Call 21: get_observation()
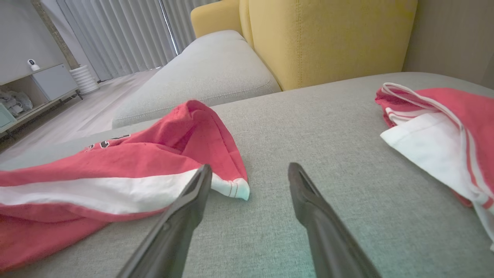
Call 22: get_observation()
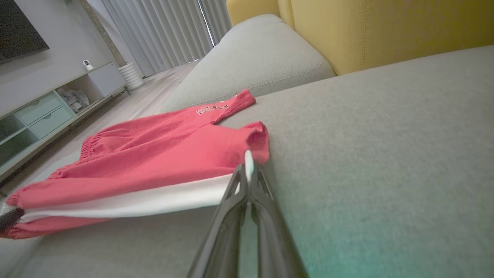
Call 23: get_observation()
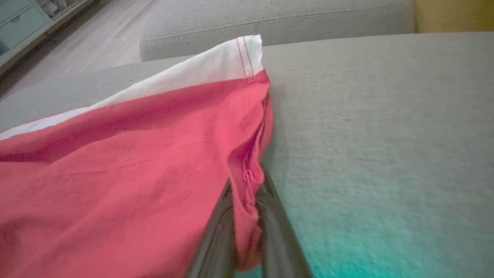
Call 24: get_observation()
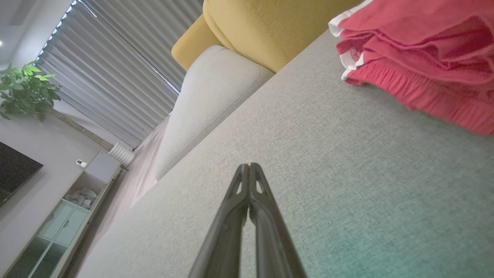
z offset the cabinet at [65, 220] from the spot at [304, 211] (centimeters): 177.0
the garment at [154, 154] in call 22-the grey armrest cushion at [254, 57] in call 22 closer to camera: garment
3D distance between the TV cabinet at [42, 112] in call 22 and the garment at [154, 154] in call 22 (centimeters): 244.6
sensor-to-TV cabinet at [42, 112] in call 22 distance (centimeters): 175.5
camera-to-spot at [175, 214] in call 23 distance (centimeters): 9.1
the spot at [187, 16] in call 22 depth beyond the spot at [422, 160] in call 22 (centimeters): 293.6
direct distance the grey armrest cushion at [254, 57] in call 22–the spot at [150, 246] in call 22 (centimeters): 62.9
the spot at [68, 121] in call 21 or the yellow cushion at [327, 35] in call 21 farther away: spot at [68, 121] in call 21
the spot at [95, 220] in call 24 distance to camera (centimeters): 236.3
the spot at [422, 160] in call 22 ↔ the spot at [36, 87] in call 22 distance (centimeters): 307.7
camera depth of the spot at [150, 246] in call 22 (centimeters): 15.7
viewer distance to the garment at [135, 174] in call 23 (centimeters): 11.3
